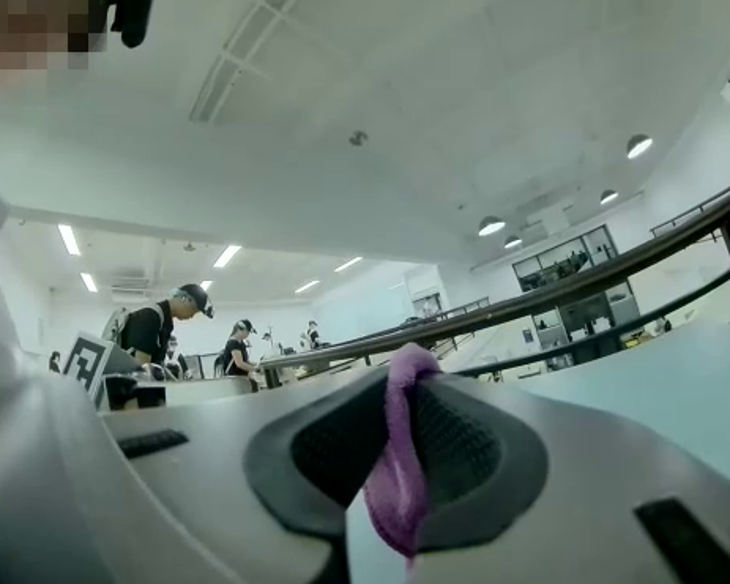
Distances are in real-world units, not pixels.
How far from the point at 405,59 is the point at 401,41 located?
21.9 centimetres

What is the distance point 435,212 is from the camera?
472.8 cm

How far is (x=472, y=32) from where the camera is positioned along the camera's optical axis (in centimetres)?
144.3

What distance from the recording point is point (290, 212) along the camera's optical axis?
2672 mm

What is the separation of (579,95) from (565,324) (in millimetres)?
6135

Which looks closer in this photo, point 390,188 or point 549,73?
point 549,73

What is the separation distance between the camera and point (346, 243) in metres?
3.187

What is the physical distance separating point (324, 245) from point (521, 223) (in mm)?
5379

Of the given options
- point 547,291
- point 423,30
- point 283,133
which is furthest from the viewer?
point 283,133

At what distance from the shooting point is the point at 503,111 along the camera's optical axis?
2461 millimetres

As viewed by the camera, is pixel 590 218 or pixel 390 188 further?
pixel 590 218

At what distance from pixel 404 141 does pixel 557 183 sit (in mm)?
4054

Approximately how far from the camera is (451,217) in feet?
16.225

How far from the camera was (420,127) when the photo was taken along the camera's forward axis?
2.764 metres

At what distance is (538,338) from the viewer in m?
6.061

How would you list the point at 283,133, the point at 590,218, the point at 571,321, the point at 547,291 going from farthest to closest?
the point at 571,321 > the point at 590,218 > the point at 283,133 > the point at 547,291

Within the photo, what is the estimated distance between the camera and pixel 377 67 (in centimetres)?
189.7

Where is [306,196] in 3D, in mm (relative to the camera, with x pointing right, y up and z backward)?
(-761, 1174, -2810)

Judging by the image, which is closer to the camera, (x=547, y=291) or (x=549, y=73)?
(x=547, y=291)

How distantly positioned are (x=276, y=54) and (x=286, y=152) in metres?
1.199

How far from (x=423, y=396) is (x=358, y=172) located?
3795mm

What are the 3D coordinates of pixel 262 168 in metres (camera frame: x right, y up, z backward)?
(-1.245, 1.389, -2.457)

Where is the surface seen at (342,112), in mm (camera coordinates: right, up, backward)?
(-345, 2203, -2445)
